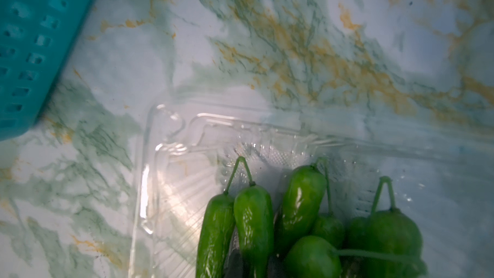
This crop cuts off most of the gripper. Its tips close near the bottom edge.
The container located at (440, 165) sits 5 in from the gripper's fingertips.
